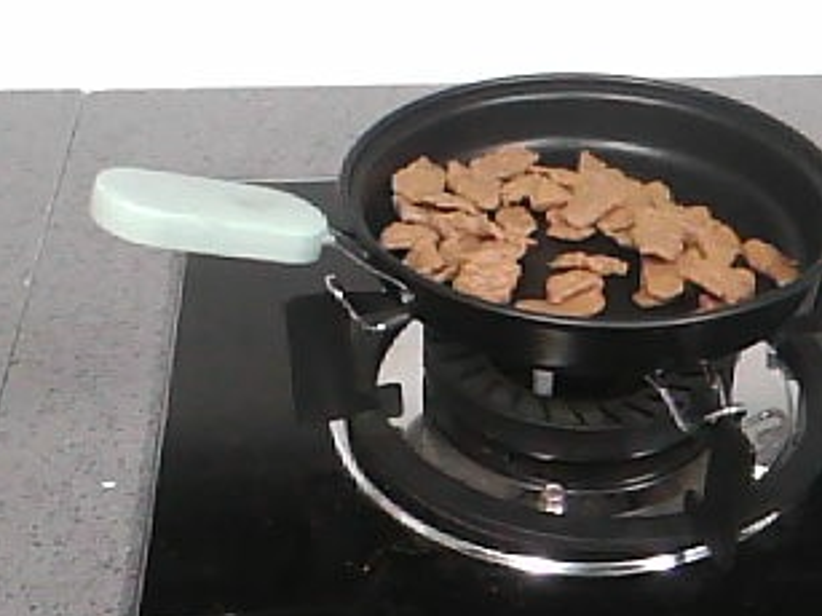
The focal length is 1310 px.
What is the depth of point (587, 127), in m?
0.480
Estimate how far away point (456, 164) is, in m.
0.466
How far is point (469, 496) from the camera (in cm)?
41.7
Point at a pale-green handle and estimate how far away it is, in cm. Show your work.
Pixel: (153, 210)
Edges: (93, 199), (328, 235)
Size in the image = √((328 − 93)² + (235 − 199)²) = 238 px
True size ≈ 6.2 cm
Depth = focal length × true size / size in the image = 1310 × 6.2 / 238 = 34.1 cm
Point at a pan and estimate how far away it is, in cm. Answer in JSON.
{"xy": [724, 156], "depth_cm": 46.4}
